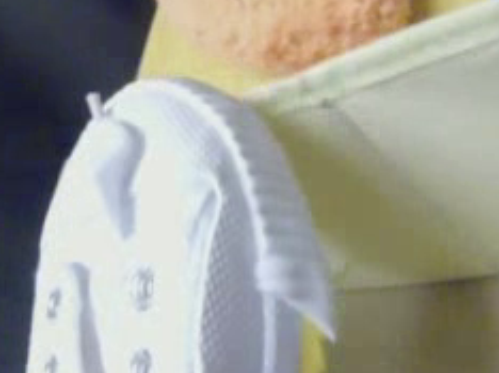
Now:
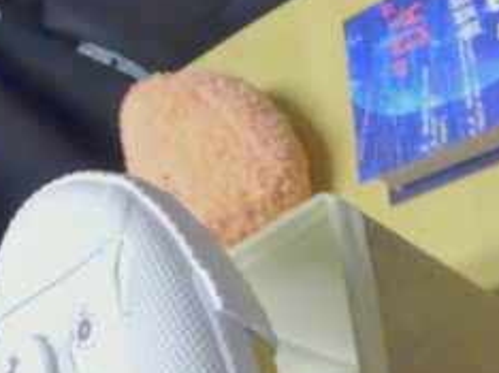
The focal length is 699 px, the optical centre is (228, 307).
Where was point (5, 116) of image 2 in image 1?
out of view
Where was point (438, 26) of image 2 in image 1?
out of view
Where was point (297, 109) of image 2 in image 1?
out of view
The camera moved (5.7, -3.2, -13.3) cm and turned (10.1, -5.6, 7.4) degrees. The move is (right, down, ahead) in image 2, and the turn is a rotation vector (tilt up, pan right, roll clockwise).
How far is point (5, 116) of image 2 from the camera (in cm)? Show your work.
In image 1: out of view, so can't triangulate
Estimated depth ~ 81.2 cm
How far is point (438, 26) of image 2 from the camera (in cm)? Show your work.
In image 1: out of view, so can't triangulate
Estimated depth ~ 42.7 cm
